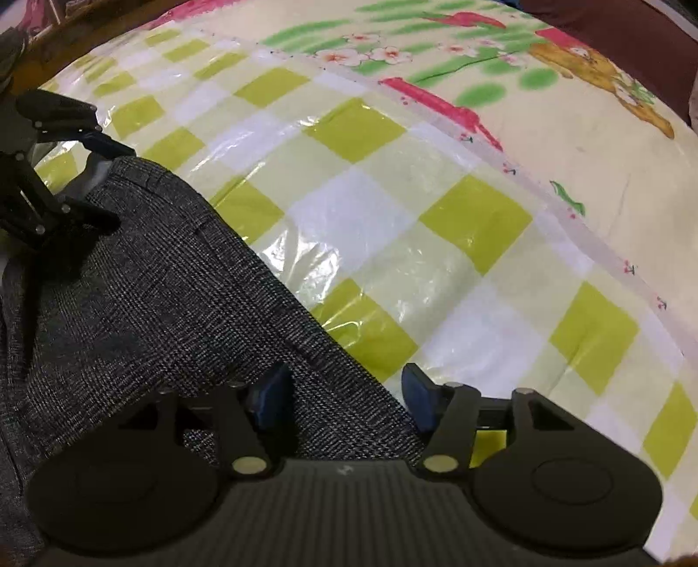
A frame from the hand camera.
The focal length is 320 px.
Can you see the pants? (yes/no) yes
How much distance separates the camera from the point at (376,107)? 23.4 centimetres
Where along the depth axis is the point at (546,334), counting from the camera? 16.5 centimetres
